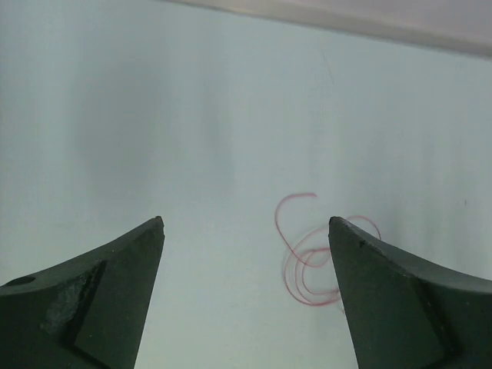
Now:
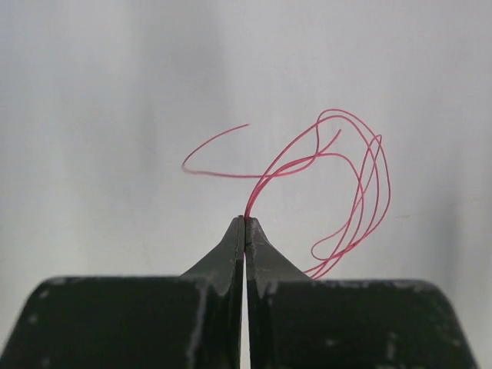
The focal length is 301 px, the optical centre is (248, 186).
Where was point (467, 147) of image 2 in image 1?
[410, 213]
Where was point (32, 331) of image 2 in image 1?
on the gripper
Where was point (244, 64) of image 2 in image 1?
[243, 136]
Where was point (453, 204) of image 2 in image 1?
hidden
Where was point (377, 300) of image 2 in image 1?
on the gripper
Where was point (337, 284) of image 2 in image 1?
on the gripper
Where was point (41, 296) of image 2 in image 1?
on the gripper
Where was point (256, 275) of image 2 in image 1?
on the gripper
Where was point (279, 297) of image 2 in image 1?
on the gripper
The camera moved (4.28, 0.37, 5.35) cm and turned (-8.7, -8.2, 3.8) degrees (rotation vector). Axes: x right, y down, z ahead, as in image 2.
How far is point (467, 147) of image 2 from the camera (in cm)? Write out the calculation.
Same point in image 1: (410, 213)
Lens distortion: small
Corrected for the turn = (410, 213) rotated by (8.7, 8.2, -3.8) degrees = (471, 154)
Shift in y = 154 − 147 = 7 px, too small to triangulate
Depth ≈ 34.1 cm
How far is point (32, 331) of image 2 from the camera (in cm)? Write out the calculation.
Same point in image 1: it moves with the camera, so can't triangulate
Depth ≈ 3.1 cm
